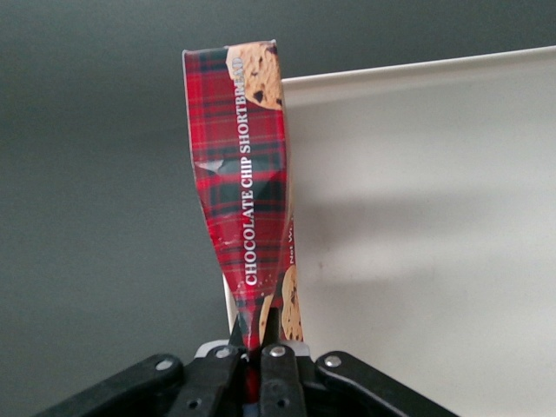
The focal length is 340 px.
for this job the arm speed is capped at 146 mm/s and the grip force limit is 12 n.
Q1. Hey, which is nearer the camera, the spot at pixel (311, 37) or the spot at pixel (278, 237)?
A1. The spot at pixel (278, 237).

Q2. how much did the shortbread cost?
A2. can't tell from the photo

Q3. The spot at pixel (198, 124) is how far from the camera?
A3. 12.4 centimeters.

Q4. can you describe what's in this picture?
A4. a black gripper is holding a red plaid package of chocolate chip shortbread, with a cream-colored tray or bin behind it on a dark grey surface.

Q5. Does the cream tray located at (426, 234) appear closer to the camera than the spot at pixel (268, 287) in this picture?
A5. No.

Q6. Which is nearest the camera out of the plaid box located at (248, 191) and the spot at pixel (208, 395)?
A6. The spot at pixel (208, 395).

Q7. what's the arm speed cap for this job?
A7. the arm speed is capped at 146 mm/s.

